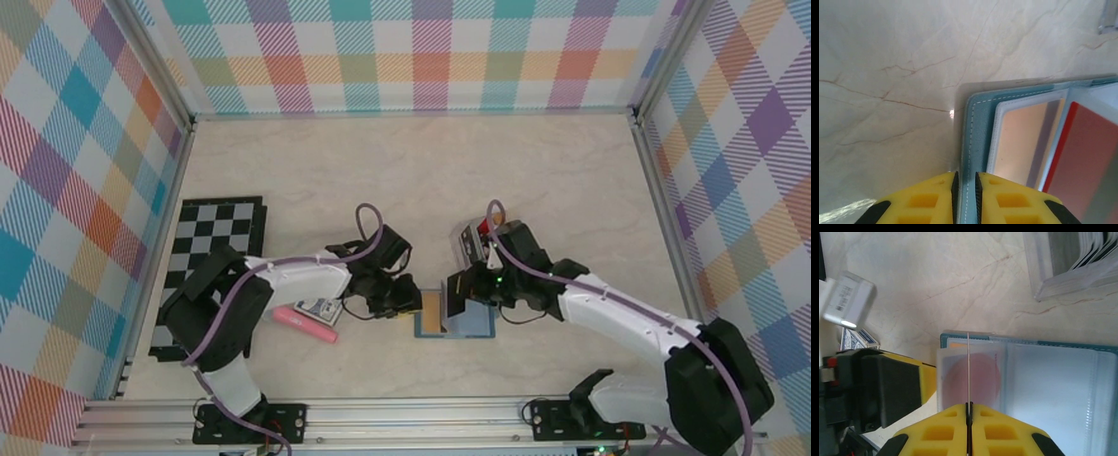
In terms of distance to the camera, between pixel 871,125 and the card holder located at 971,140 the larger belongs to the card holder located at 971,140.
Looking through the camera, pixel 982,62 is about 3.1 inches away.
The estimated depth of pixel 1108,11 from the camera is 4.4 inches.
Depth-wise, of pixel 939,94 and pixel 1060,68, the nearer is pixel 939,94.
